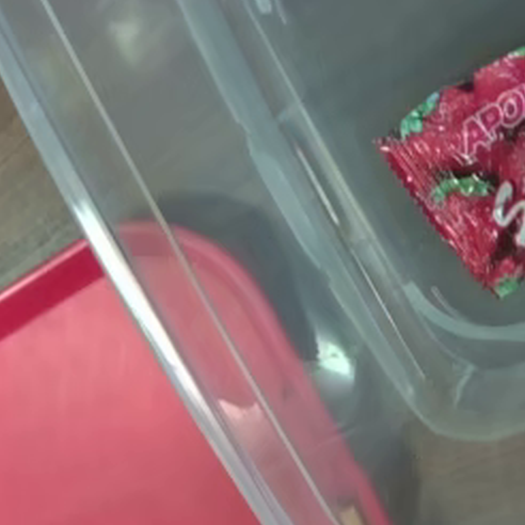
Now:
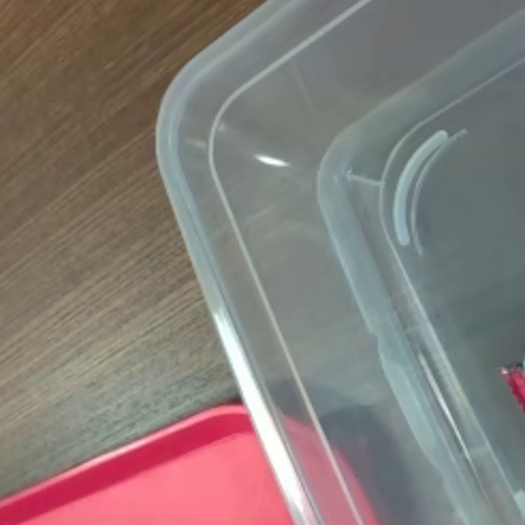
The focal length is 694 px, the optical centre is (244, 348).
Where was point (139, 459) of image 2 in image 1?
[16, 306]
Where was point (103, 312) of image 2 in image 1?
out of view
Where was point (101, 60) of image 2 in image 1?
out of view
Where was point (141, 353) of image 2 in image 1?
[0, 186]
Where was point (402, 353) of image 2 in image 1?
[276, 145]
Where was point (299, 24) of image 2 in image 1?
out of view
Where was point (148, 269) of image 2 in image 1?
out of view
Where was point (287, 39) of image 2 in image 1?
out of view
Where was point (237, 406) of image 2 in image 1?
hidden
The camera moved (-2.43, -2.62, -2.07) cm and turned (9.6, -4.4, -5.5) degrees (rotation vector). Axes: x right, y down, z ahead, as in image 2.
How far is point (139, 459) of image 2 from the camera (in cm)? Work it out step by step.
In image 1: (16, 306)
Lens distortion: small
Corrected for the turn = (16, 306) rotated by (-9.6, 4.4, 5.5) degrees = (73, 403)
Shift in x = 73 − 139 = -66 px
Pixels from centre = 73 − 244 = -171 px
Depth = (focal length × move right − pixels from centre × move ahead) ÷ shift = (694 × (-2.43) − (-171) × (-2.07)) ÷ (-66) = (-1686.42 − 353.97) ÷ (-66) = -2040.39 ÷ (-66) = 30.9 cm
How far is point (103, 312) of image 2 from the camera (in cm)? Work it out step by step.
In image 1: out of view, so can't triangulate
Depth ≈ 30.5 cm
